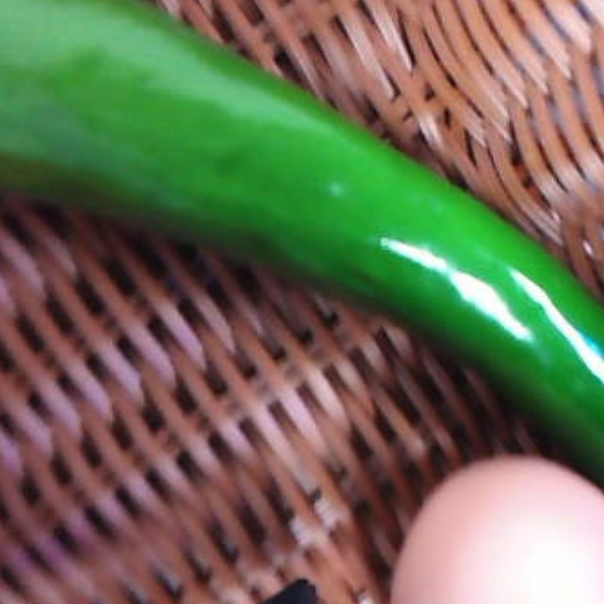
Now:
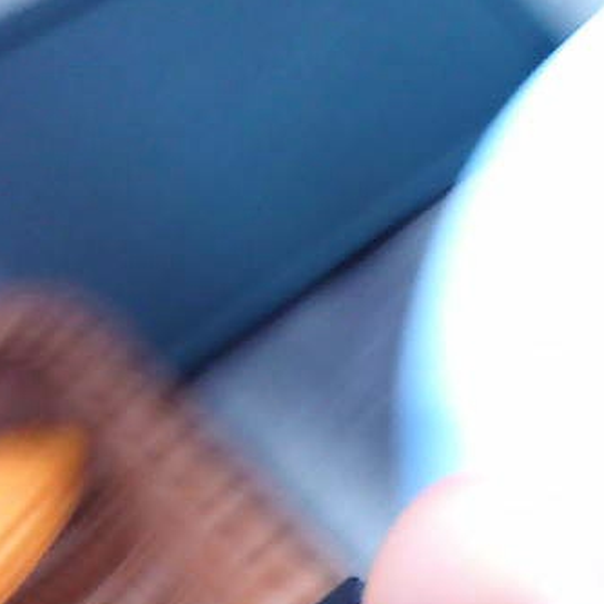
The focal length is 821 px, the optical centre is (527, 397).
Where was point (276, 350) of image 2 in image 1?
out of view
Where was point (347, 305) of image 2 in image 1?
out of view
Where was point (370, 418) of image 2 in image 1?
out of view
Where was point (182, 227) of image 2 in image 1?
out of view
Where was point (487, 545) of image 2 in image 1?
moved
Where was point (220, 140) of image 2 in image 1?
out of view
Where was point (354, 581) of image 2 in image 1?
on the gripper
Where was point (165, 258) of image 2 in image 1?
out of view
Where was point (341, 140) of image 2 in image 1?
out of view
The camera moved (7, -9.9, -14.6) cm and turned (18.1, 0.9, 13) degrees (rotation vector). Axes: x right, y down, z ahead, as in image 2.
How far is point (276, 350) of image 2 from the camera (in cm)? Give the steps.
Same point in image 1: out of view, so can't triangulate
Depth ≈ 33.6 cm
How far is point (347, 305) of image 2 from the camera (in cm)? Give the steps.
Same point in image 1: out of view, so can't triangulate
Depth ≈ 34.8 cm
